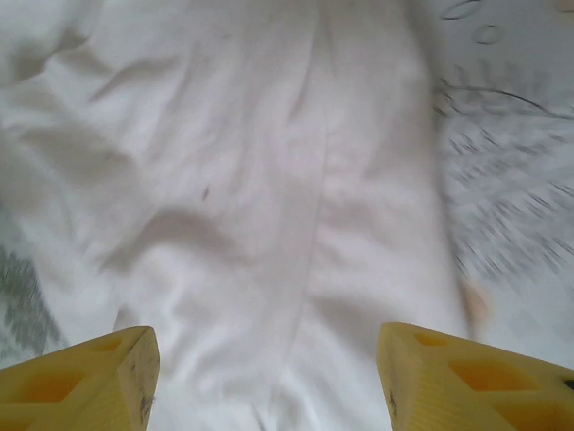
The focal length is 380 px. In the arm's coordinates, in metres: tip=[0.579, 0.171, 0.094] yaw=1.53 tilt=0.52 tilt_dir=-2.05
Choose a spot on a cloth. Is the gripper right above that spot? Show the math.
Cloth: pixel (208, 134)
Spot straight below the gripper: (347, 246)
Error right in the image ≈ -0.064 m
Error up in the image ≈ 0.044 m
Image right, in the arm's axes = (cos(yaw), sin(yaw)) = (cos(1.53), sin(1.53)) = (0.041, 0.999)
Image up, in the arm's axes = (-sin(yaw), cos(yaw)) = (-0.999, 0.041)
Move = error right * image right + error up * image up = -0.064 * (0.041, 0.999) + 0.044 * (-0.999, 0.041) = (-0.047, -0.062) m
Goal = tip + move = (0.579, 0.171) + (-0.047, -0.062) = (0.532, 0.109) m
Length of the move = sqrt((-0.047)^2 + (-0.062)^2) = 0.078 m
Lined up (within 0.02 m)? 0.078 >= 0.02, so no
